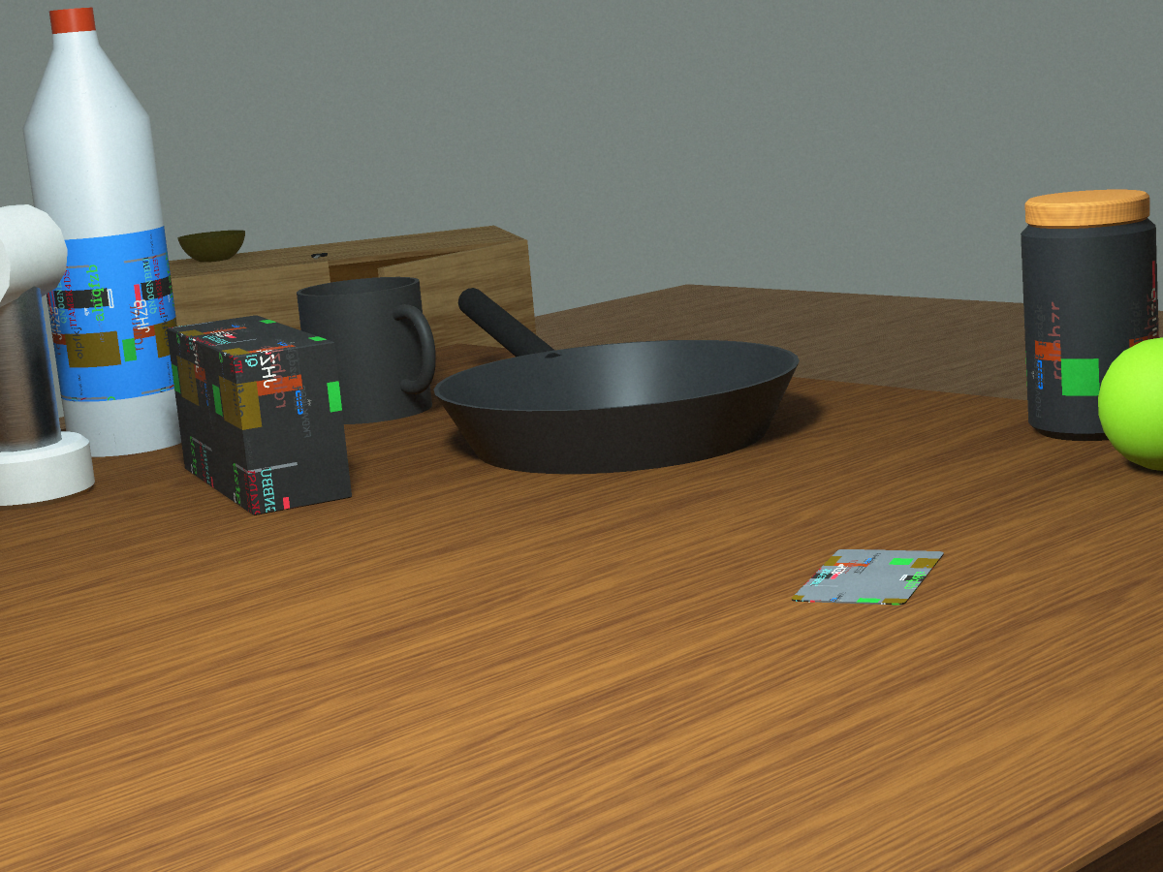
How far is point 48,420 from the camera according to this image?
126.5cm

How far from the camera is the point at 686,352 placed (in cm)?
138.7

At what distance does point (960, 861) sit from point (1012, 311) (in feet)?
19.482

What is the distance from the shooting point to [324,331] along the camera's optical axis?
4.669 feet

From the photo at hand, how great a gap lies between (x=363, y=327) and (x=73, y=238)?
21.1cm

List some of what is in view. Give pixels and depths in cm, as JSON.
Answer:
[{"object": "pan", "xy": [606, 387], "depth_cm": 139.3}, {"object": "card", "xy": [868, 576], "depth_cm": 93.7}]

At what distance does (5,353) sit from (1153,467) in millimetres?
702

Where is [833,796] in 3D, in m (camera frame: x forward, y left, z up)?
(0.684, -0.088, -0.126)

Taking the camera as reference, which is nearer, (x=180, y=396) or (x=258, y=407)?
(x=258, y=407)

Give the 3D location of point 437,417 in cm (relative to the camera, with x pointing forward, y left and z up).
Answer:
(143.0, 10.5, 1.4)

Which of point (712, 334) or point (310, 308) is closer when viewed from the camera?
point (310, 308)

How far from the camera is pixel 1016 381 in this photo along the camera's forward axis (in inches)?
207.24

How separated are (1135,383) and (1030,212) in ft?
0.511

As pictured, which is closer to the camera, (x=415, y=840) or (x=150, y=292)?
(x=415, y=840)

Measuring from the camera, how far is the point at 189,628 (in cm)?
95.5

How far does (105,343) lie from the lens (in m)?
1.376

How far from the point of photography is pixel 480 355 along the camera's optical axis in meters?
1.689

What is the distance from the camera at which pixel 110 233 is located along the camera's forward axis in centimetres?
136.4
